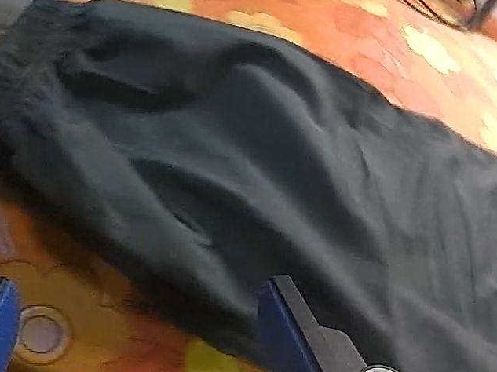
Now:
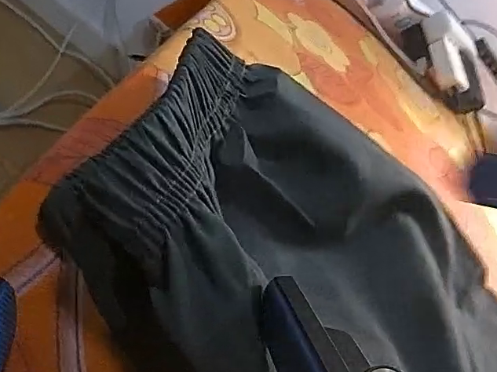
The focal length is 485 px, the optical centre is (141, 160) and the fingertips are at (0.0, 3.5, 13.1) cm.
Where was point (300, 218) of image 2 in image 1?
[143, 92]
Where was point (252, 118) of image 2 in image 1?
[84, 37]
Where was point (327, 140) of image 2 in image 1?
[136, 36]
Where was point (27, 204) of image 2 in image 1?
out of view
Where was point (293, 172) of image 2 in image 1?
[127, 62]
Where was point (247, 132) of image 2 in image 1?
[82, 47]
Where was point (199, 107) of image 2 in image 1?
[34, 44]
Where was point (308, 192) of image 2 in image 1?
[144, 72]
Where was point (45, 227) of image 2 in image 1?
out of view
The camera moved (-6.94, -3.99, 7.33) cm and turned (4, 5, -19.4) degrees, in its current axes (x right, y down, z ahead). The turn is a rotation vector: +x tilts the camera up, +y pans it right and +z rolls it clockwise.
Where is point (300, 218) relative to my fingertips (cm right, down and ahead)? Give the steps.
Match in image 1: (143, 92)
Lens distortion: small
With the camera's turn undone = (143, 92) rotated by (-4, -5, 19.4) degrees = (118, 123)
Parallax in x = 118 − 300 = -182 px
Pixels from centre = 118 − 141 = -23 px
Depth = (focal length × move right − pixels from centre × move ahead) ÷ parallax = (485 × (-6.94) − (-23) × 7.33) ÷ (-182) = (-3365.9 − (-168.59)) ÷ (-182) = -3197.31 ÷ (-182) = 17.6 cm
Right of the camera ≈ 6.0 cm
Down from the camera ≈ 2.2 cm
From the fingertips = (right, down, depth) − fingertips = (6.0, 2.2, 17.6) − (0.0, 3.5, 13.1) = (6.0, -1.3, 4.5) cm
Would the fingertips close on that exact spot? no
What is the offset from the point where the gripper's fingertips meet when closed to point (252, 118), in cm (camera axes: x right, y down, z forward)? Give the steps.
Match in image 1: (84, 37)
Lens distortion: small
With the camera's turn undone = (84, 37) rotated by (-4, -5, 19.4) degrees = (81, 52)
Parallax in x = 81 − 252 = -171 px
Pixels from centre = 81 − 141 = -60 px
Depth = (focal length × move right − pixels from centre × move ahead) ÷ parallax = (485 × (-6.94) − (-60) × 7.33) ÷ (-171) = (-3365.9 − (-439.8)) ÷ (-171) = -2926.1 ÷ (-171) = 17.1 cm
Right of the camera = (x − centre x) × depth ÷ focal length = (252 − 141) × 17.1 ÷ 485 = 3.9 cm
Down from the camera = (y − centre y) × depth ÷ focal length = (118 − 160) × 17.1 ÷ 485 = -1.5 cm
From the fingertips = (right, down, depth) − fingertips = (3.9, -1.5, 17.1) − (0.0, 3.5, 13.1) = (3.9, -5.0, 4.0) cm
Would the fingertips close on that exact spot? no
